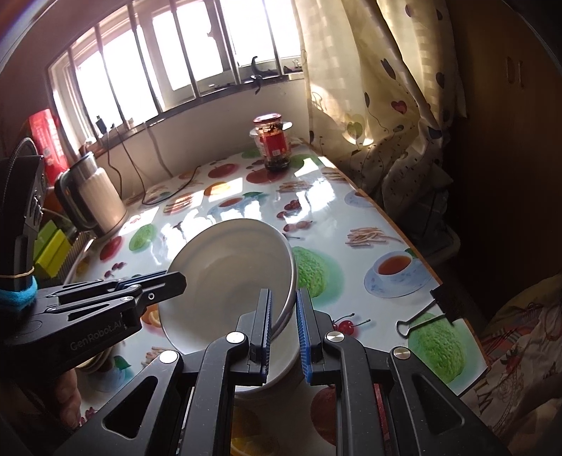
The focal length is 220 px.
larger camera distance the point at (388, 226) or the point at (375, 94):
The point at (375, 94).
the point at (372, 213) z-depth:
339 mm.
the point at (316, 179) compared to the point at (338, 141), nearer:
The point at (316, 179).
the point at (385, 131) distance from lens:
516 mm.
Euclidean distance the point at (375, 94) to the point at (372, 213):
425 mm.
depth of the point at (372, 64):
457 mm.
